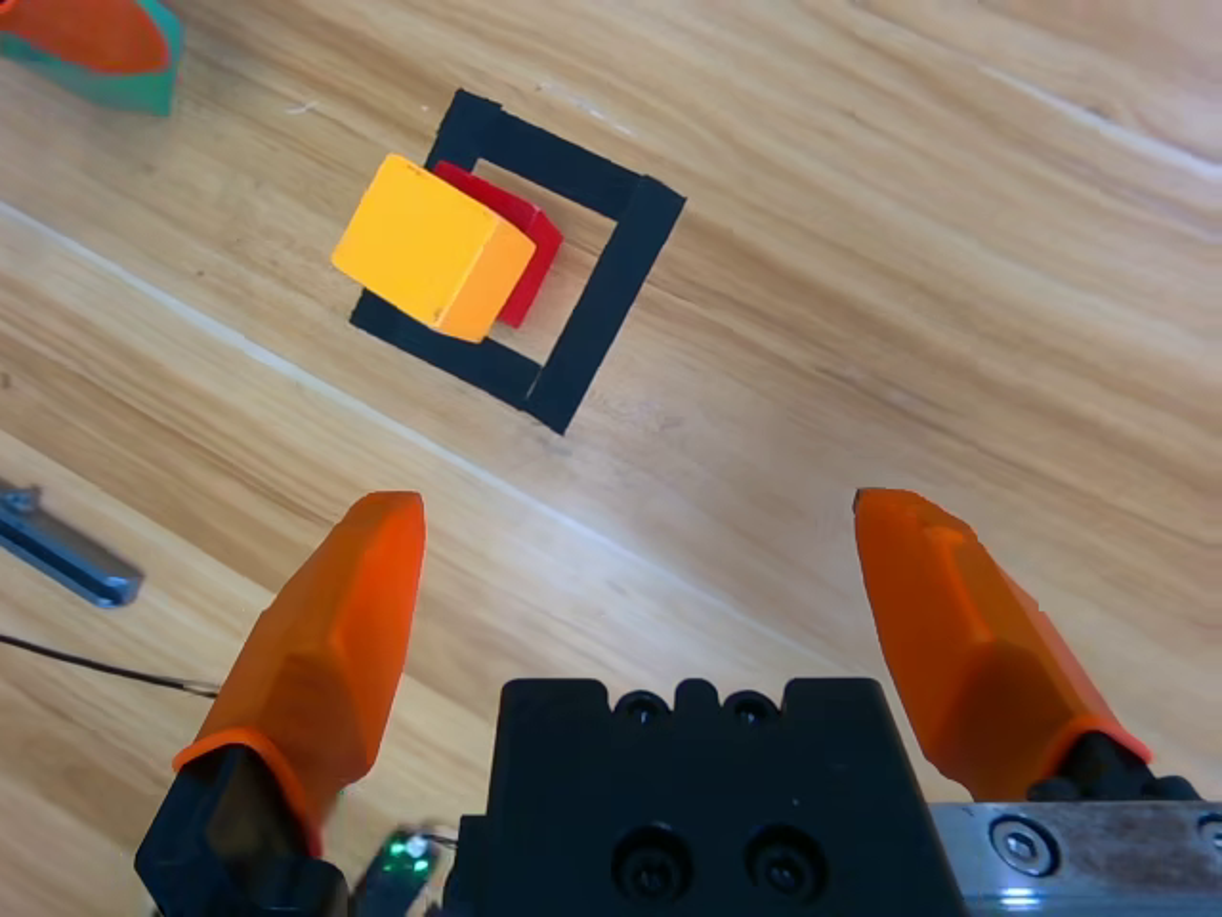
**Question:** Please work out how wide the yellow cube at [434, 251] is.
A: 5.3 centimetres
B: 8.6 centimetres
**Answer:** A

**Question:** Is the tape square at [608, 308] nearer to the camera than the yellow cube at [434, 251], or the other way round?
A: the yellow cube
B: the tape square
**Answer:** A

